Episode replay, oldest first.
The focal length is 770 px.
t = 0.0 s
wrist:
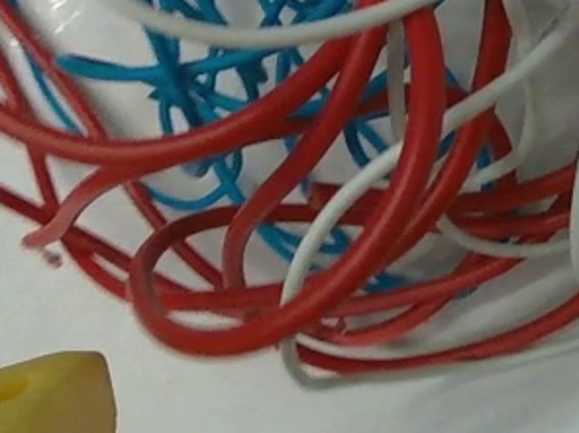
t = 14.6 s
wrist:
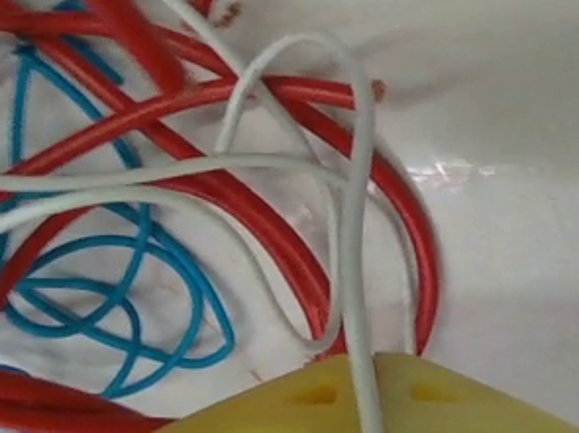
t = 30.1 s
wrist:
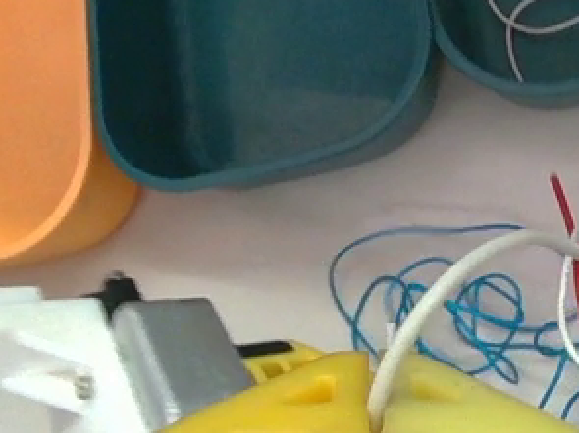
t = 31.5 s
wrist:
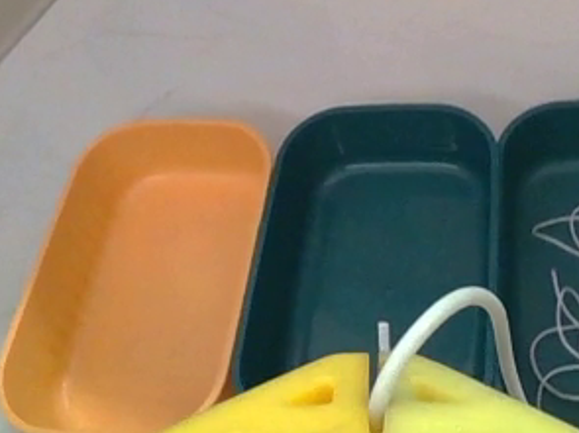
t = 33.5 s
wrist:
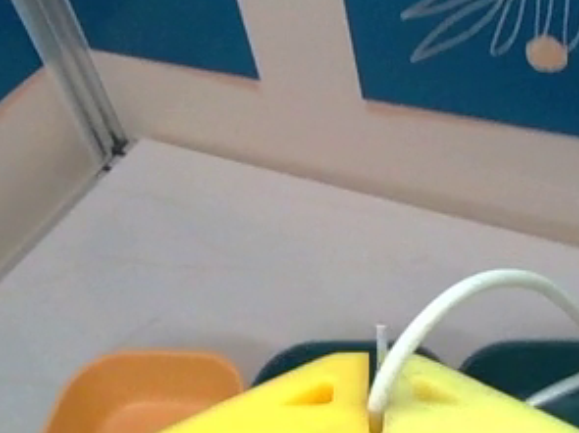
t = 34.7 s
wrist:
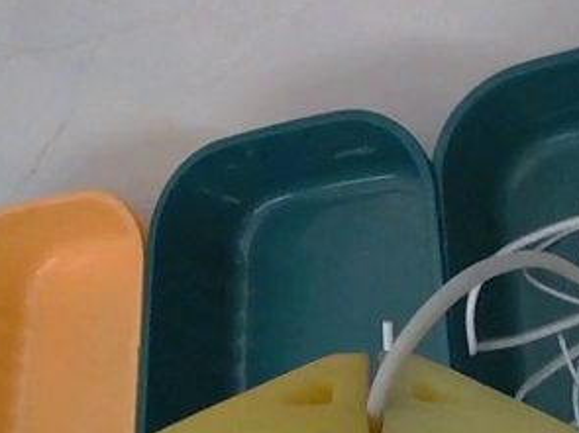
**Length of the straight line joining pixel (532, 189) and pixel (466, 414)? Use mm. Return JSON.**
{"result_mm": 318}

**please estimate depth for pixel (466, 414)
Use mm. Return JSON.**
{"result_mm": 76}

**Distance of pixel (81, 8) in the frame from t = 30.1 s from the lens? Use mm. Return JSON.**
{"result_mm": 378}

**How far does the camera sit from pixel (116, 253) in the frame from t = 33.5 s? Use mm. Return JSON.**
{"result_mm": 877}

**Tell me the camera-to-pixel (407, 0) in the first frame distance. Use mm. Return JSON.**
{"result_mm": 68}

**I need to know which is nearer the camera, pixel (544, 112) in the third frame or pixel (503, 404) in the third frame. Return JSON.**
{"result": "pixel (503, 404) in the third frame"}

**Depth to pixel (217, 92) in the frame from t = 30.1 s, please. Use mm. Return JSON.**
{"result_mm": 414}

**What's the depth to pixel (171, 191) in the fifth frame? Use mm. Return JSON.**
{"result_mm": 930}

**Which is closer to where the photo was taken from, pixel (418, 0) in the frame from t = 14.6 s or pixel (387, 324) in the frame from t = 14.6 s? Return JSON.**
{"result": "pixel (418, 0) in the frame from t = 14.6 s"}

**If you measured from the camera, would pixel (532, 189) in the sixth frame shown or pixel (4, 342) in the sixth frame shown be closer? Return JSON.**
{"result": "pixel (532, 189) in the sixth frame shown"}

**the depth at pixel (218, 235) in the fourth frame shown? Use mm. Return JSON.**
{"result_mm": 627}

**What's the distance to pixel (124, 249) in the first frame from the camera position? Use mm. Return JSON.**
{"result_mm": 163}

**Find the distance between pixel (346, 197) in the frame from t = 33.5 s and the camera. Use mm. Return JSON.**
{"result_mm": 861}

